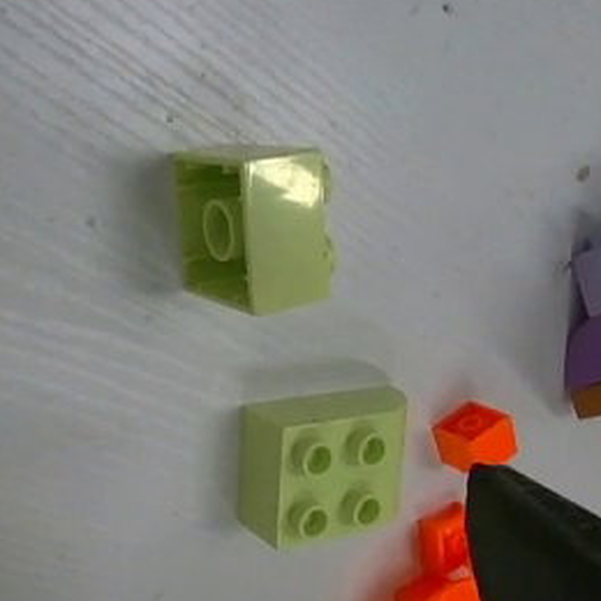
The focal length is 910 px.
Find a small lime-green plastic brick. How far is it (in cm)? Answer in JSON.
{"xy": [320, 454], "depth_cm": 21.7}
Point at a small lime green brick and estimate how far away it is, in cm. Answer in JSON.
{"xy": [253, 204], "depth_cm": 17.7}
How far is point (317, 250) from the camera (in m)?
0.188
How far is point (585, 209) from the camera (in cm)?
26.9
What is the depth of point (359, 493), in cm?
22.4
